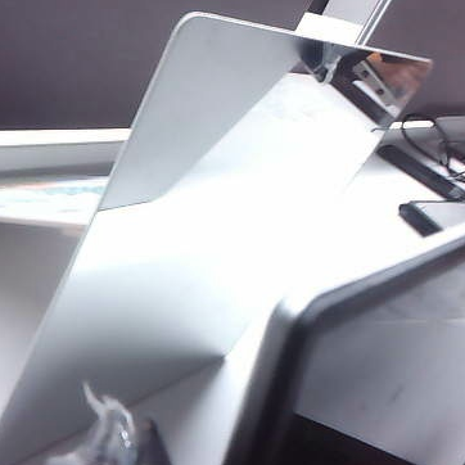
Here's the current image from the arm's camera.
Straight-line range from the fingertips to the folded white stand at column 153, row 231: 0.12 meters.
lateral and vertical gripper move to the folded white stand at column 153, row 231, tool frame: Left 0.01 meters; down 0.03 meters.
